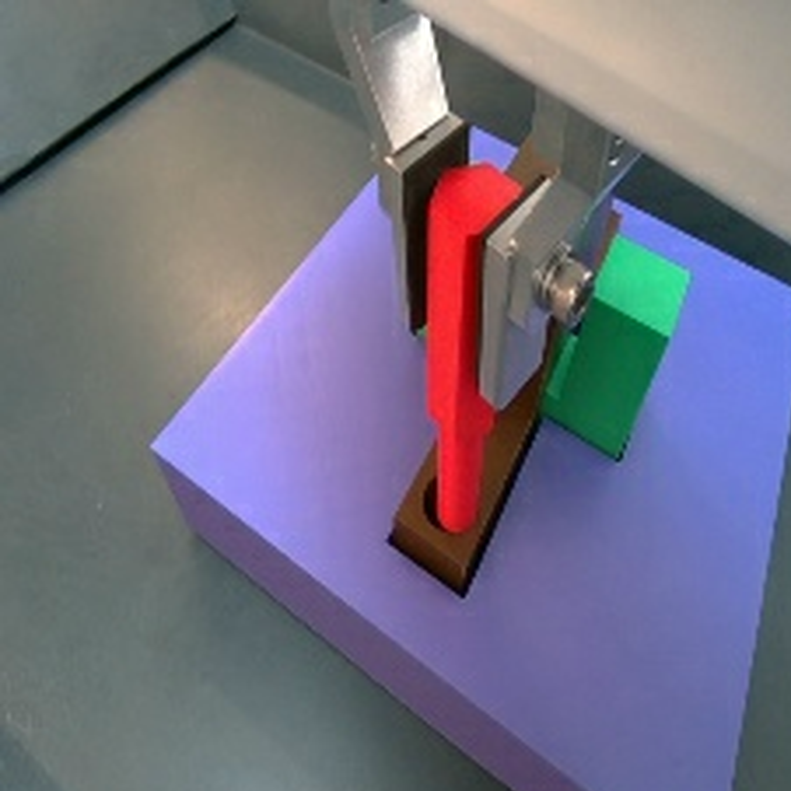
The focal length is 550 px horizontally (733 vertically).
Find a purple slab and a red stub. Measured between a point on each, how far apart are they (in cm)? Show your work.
Purple slab: at (596, 659), depth ≈ 19.1 cm
Red stub: at (463, 204), depth ≈ 12.7 cm
Offset in the image plane ≈ 11.0 cm
Depth offset = 19.1 - 12.7 = 6.4 cm
Distance = √(offset in the image plane² + depth offset²) = √(11.0² + 6.4²) = 12.7 cm
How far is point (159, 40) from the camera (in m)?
0.421
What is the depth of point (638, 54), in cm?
6.5
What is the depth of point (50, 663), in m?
0.230
